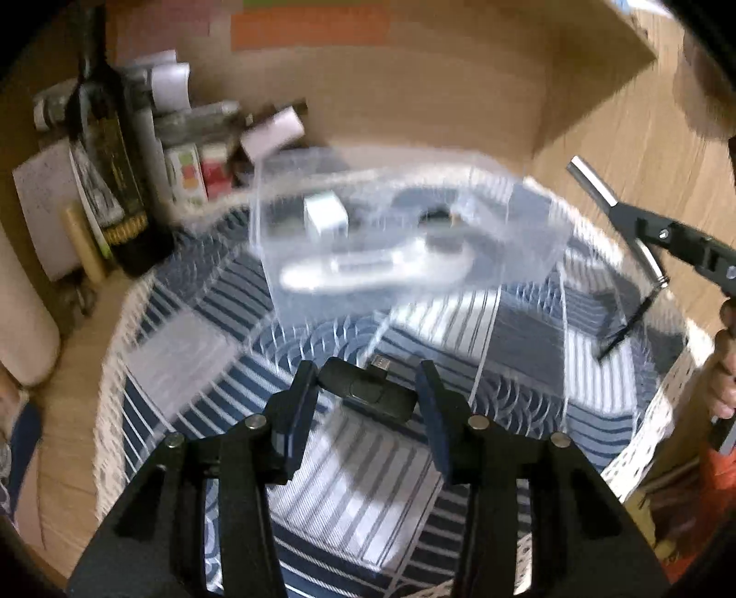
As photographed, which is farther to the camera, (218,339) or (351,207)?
(351,207)

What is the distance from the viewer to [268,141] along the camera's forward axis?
10.70 inches

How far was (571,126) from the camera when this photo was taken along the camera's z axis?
12.46 inches

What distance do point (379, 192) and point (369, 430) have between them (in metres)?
0.285

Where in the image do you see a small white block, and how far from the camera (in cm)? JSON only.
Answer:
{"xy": [324, 216], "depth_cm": 23.4}

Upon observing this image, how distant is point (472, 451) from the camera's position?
0.067 metres

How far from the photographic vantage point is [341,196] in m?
0.327

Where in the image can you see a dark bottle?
(115, 152)

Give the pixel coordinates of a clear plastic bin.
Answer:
(405, 221)

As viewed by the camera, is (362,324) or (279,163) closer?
(362,324)

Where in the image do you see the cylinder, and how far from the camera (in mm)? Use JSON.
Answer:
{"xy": [593, 181], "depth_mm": 123}

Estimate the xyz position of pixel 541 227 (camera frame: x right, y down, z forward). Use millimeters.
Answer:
(134, -54, 184)

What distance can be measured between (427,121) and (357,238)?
0.336 metres

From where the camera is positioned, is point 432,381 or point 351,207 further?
point 351,207

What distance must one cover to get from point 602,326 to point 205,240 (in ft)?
1.318

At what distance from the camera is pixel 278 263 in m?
0.143

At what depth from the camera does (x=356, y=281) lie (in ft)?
0.566

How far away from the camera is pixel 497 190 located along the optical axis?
0.280m

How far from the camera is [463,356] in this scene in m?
0.181

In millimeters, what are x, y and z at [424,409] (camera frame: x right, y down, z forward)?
(21, 41, 97)

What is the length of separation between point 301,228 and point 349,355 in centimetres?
15.4
